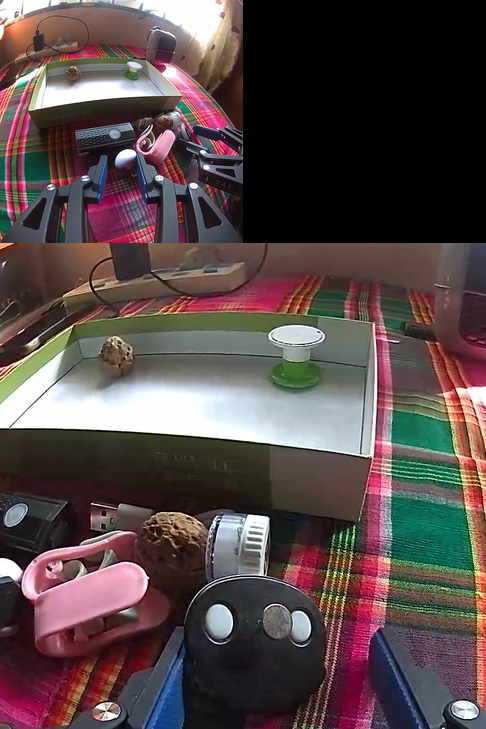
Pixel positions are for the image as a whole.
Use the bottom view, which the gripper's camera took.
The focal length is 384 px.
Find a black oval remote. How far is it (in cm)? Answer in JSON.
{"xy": [256, 652], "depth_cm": 10.8}
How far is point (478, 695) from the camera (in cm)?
11.2
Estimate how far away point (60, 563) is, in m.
0.13
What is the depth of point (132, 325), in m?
0.24
